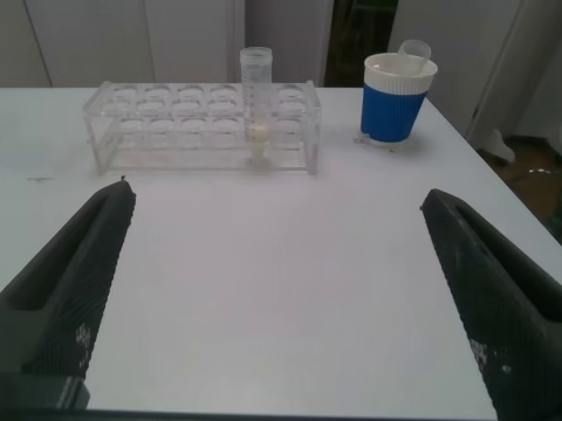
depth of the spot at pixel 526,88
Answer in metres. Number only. 1.75
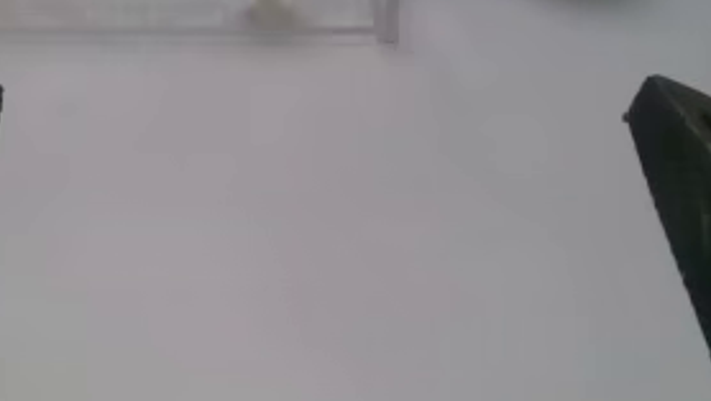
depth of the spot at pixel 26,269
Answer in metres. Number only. 0.29
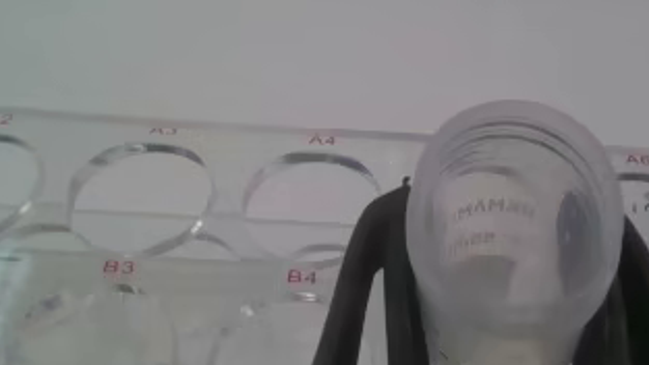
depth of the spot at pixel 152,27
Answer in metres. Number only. 0.28
